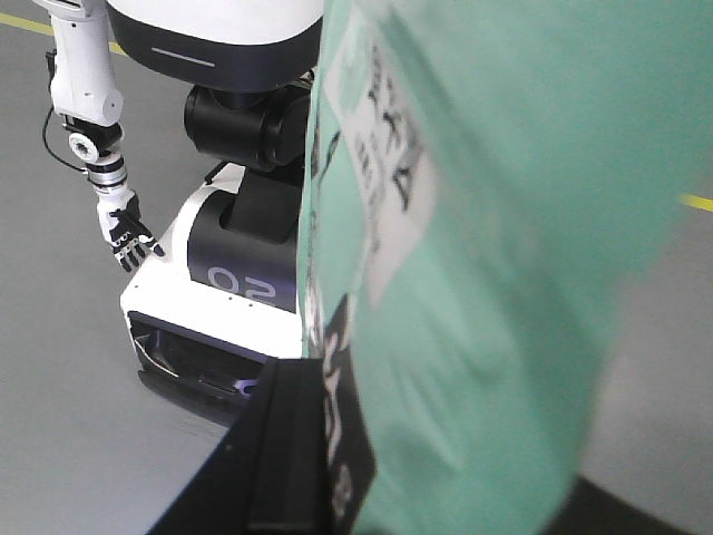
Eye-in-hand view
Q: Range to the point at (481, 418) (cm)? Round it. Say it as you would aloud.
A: eight centimetres
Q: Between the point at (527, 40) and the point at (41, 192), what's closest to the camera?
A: the point at (527, 40)
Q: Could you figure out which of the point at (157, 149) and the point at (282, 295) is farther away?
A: the point at (157, 149)
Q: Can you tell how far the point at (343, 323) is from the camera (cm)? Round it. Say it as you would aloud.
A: ten centimetres
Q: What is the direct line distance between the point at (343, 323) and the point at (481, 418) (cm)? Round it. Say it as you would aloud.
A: three centimetres
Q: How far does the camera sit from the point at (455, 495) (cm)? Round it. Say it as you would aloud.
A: eight centimetres
